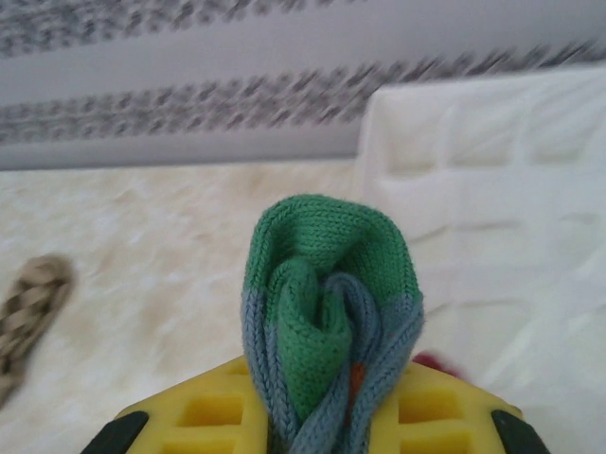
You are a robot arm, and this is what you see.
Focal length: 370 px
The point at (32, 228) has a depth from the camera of 0.53 meters.
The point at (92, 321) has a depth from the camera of 0.41 meters.
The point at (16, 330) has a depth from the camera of 0.42 meters.
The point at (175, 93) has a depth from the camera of 0.44 meters.
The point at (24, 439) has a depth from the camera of 0.36 meters.
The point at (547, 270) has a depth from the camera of 0.31 meters.
